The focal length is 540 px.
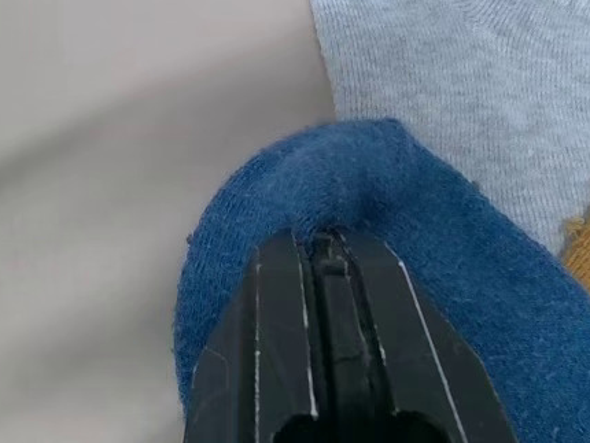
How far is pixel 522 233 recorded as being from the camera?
0.12 metres

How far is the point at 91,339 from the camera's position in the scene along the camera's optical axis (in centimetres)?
10.9

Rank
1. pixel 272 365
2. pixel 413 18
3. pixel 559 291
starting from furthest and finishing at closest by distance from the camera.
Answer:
pixel 413 18
pixel 559 291
pixel 272 365

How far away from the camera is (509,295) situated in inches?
4.26

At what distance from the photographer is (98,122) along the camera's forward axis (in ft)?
0.41

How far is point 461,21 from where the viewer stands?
0.460 ft

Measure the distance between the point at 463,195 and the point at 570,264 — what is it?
2.6cm

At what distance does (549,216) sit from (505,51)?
0.04m

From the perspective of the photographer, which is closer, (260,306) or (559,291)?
(260,306)

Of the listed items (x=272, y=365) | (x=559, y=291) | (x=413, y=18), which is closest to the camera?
(x=272, y=365)

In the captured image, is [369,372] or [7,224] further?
[7,224]

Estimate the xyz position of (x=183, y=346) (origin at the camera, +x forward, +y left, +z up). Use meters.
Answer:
(0.104, 0.021, -0.024)

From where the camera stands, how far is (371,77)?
13.4cm

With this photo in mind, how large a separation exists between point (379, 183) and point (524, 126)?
4.9 centimetres

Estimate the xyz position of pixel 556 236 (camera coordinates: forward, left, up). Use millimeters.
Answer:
(120, -56, -3)

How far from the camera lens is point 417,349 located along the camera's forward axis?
0.214ft

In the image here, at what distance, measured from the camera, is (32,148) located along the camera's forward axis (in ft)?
0.39

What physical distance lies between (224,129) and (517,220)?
0.07 m

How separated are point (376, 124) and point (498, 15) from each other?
0.169 feet

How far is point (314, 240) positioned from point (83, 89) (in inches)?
2.84

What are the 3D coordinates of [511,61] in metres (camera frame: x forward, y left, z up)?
(0.137, -0.054, 0.041)

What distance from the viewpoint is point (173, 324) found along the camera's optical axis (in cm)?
11.0
